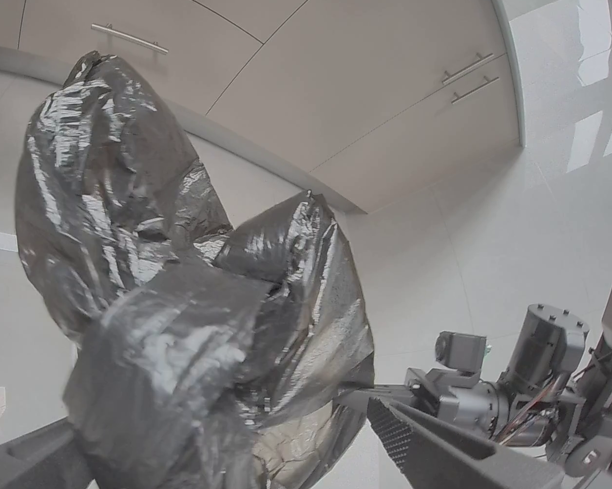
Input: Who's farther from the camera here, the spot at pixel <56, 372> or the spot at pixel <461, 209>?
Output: the spot at pixel <461, 209>
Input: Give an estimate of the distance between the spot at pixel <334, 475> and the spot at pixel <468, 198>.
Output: approximately 101.3 centimeters
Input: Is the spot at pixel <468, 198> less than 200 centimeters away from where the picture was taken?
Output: yes
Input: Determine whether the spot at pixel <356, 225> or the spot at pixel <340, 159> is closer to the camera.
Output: the spot at pixel <340, 159>
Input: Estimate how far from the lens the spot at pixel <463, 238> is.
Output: approximately 84.7 centimeters
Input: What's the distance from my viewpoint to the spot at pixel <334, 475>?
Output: approximately 59.4 centimeters
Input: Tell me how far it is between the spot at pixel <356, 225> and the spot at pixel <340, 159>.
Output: approximately 42.4 centimeters
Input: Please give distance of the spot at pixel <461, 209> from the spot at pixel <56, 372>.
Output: approximately 117.7 centimeters
